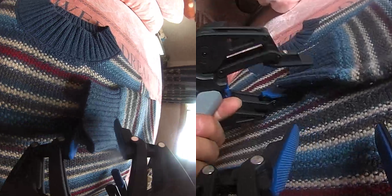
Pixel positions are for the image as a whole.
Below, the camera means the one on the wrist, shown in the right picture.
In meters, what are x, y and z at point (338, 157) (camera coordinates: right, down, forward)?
(0.036, 0.052, 0.141)

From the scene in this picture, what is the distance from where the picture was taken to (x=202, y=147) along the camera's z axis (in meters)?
0.121

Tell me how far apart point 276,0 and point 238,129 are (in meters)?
0.415

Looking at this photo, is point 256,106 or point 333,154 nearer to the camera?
point 333,154

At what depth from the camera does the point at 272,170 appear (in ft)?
0.273

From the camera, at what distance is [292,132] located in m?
0.118

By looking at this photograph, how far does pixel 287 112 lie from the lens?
225 mm

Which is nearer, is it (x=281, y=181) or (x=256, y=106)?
(x=281, y=181)

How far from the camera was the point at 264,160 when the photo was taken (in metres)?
0.087

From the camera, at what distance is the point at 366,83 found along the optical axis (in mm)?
153

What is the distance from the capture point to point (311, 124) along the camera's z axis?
18.2cm

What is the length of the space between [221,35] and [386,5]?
0.648ft

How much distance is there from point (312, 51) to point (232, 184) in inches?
8.01

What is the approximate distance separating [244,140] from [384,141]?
22.4 cm

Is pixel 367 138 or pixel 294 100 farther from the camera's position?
pixel 294 100

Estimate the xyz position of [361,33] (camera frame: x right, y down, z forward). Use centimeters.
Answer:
(7.9, -7.8, 18.7)

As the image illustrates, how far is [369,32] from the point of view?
0.582 ft
